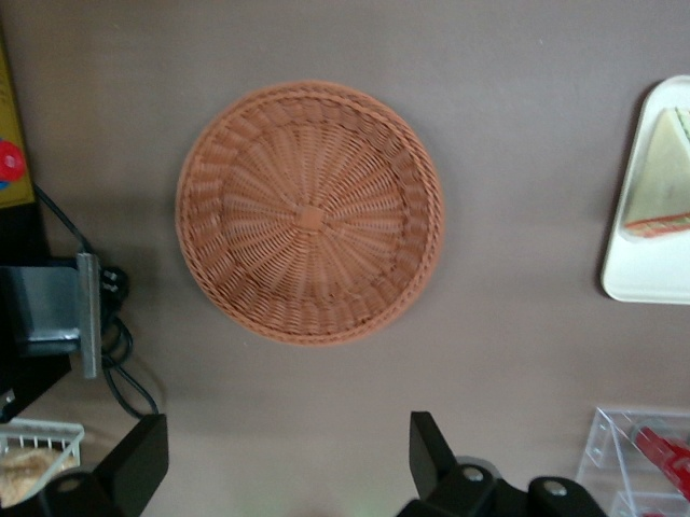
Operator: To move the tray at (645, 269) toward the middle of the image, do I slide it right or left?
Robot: Left
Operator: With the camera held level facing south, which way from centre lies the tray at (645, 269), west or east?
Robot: West
